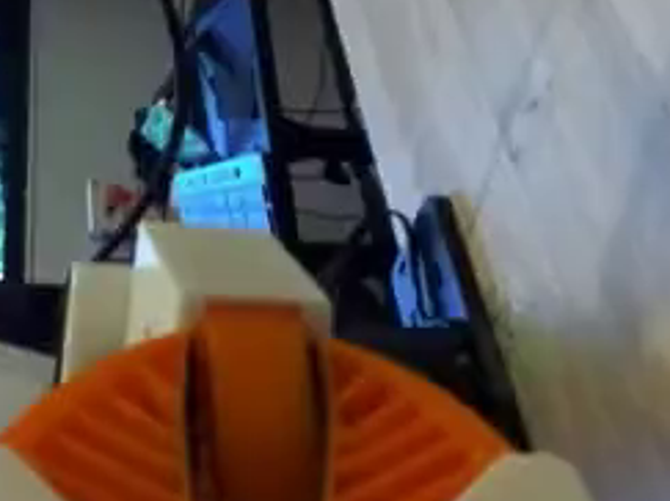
| camera-to-spot at pixel (627, 356) distance | 37.3 centimeters. |
| depth of the spot at pixel (128, 31) | 394.2 centimeters. |
| depth reading for the spot at pixel (630, 158) | 38.0 centimeters. |
| point-to-point distance the spot at pixel (630, 158)–the spot at pixel (62, 64) | 367.9 centimeters. |
| the spot at pixel (373, 48) z-depth | 66.3 centimeters. |
| the spot at pixel (373, 48) to the spot at pixel (514, 356) straight line | 27.7 centimeters. |
| the spot at pixel (514, 356) distance from viewpoint | 45.8 centimeters. |
